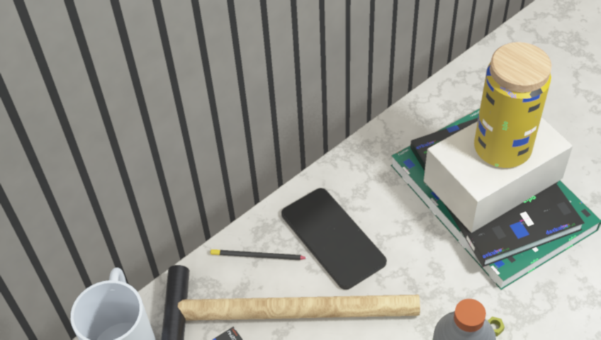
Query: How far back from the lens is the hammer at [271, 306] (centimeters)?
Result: 107.6 cm.
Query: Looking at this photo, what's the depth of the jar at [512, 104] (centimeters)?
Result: 99.1 cm.
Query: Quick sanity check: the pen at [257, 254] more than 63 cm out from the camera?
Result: Yes.
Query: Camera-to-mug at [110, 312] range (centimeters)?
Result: 106.8 cm.
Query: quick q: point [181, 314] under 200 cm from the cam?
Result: Yes.
